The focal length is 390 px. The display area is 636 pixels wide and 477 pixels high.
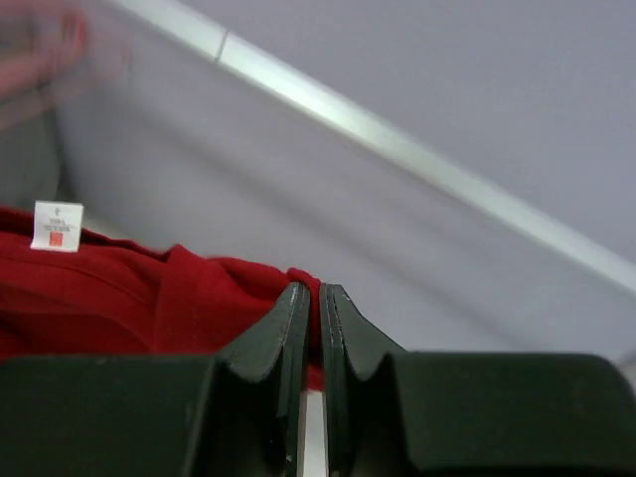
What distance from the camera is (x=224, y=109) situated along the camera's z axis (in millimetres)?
568

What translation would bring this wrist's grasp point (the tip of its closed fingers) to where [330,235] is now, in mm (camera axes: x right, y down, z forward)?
(25, -24, 462)

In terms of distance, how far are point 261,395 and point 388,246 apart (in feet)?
1.77

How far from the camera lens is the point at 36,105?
24.76 inches

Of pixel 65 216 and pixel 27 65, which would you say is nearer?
pixel 65 216

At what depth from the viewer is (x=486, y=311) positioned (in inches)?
22.52

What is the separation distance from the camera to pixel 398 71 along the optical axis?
0.44 m

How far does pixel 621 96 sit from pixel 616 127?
30mm

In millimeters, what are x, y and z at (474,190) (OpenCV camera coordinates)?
(197, -58, 481)

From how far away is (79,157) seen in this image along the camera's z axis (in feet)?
2.45

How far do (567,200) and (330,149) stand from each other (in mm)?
294

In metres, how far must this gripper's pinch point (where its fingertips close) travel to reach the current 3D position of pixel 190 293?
0.05

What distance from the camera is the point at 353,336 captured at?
89 mm

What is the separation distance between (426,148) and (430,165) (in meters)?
0.02

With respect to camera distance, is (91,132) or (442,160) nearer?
(442,160)

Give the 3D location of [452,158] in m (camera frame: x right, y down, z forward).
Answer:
(0.167, -0.095, 0.471)

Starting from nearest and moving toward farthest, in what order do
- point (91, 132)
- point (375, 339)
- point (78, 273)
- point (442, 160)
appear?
point (375, 339) → point (78, 273) → point (442, 160) → point (91, 132)

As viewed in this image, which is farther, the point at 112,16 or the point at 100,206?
the point at 100,206

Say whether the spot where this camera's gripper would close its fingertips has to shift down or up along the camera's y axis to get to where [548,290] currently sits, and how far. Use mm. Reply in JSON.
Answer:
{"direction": "down", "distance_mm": 51}

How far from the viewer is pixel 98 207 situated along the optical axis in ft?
2.65

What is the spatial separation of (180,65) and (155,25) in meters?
0.06

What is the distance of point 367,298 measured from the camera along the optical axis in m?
0.65

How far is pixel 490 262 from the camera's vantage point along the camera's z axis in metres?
0.53

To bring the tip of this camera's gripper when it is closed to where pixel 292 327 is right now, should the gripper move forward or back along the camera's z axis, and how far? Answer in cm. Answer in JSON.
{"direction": "back", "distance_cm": 4.8}

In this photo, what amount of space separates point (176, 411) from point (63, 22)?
0.66 metres

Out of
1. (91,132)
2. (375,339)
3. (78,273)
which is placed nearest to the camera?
(375,339)

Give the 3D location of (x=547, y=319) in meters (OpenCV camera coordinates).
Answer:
(0.323, 0.115, 0.539)
